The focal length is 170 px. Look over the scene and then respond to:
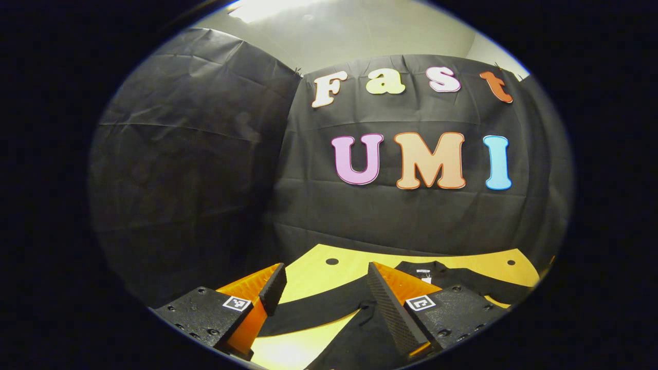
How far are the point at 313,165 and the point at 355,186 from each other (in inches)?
12.68

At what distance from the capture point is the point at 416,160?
0.650 meters

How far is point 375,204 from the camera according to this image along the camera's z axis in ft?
2.547

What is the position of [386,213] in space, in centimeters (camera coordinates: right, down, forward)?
(27.9, 14.7, 74.3)

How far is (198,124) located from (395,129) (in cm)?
88.7

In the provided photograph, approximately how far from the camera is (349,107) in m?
0.849

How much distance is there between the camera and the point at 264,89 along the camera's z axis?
0.769m

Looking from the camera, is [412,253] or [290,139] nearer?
[412,253]

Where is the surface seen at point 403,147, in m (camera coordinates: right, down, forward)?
(0.344, -0.206, 0.680)

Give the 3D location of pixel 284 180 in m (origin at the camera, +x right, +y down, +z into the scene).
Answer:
(-0.290, -0.046, 1.026)

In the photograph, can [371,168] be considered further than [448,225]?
Yes

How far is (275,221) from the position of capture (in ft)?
3.399

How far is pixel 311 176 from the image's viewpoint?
3.256 feet

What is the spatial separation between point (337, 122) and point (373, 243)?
807 mm

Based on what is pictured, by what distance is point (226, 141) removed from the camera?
620mm

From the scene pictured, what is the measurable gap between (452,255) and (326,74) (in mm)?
1503

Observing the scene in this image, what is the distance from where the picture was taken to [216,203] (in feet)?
1.946

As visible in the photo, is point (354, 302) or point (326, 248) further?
point (326, 248)

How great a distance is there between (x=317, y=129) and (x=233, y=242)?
899 millimetres

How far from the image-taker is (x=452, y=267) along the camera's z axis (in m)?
0.417

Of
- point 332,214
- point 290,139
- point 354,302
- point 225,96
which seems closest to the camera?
point 354,302

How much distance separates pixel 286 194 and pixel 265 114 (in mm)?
591

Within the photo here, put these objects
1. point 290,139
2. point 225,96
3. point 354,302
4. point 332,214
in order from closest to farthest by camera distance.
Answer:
point 354,302, point 225,96, point 332,214, point 290,139
